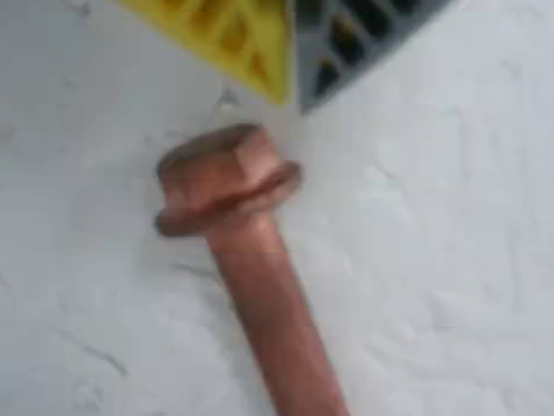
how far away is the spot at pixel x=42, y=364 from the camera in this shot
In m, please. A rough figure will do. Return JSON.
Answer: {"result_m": 0.14}
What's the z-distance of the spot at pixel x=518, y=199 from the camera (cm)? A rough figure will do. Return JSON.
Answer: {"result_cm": 14}
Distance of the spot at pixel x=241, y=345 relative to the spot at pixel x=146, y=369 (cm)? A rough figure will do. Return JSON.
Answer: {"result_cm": 3}
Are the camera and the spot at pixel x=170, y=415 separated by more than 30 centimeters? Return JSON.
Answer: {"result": false}
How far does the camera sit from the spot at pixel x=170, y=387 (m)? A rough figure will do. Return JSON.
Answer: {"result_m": 0.14}
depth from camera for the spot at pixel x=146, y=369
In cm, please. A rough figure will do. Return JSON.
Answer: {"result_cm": 14}
